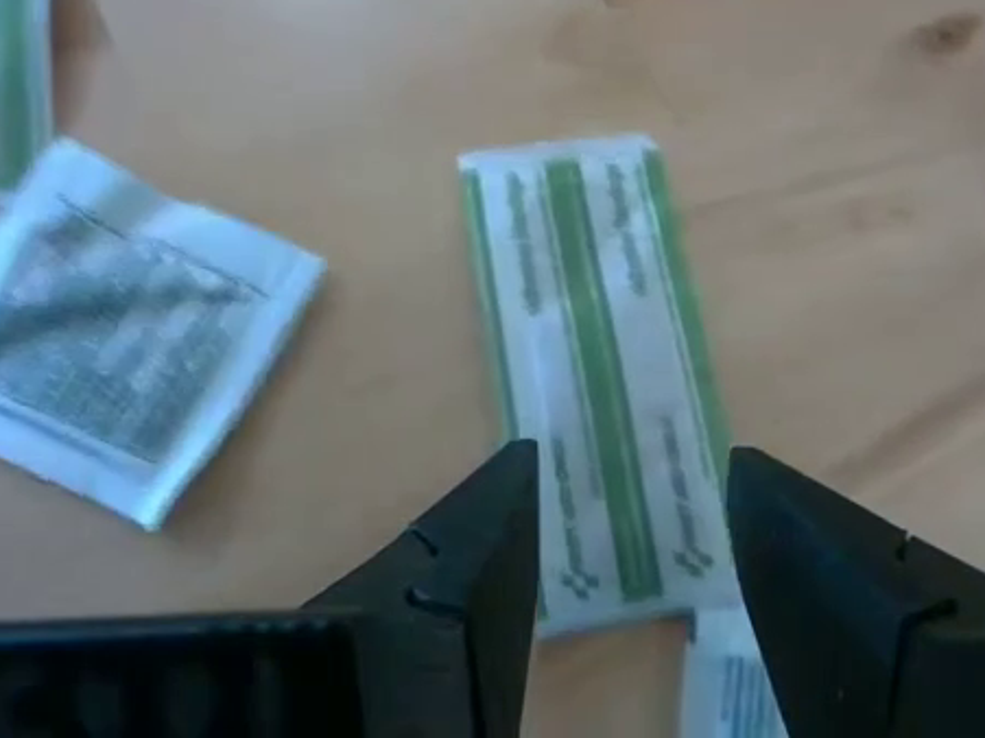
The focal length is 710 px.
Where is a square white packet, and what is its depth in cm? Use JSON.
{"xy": [103, 335], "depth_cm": 12.3}
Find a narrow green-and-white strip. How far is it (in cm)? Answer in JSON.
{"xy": [595, 367], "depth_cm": 13.1}
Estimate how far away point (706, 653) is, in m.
0.119
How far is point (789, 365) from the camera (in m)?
0.134
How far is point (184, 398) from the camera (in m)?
0.122
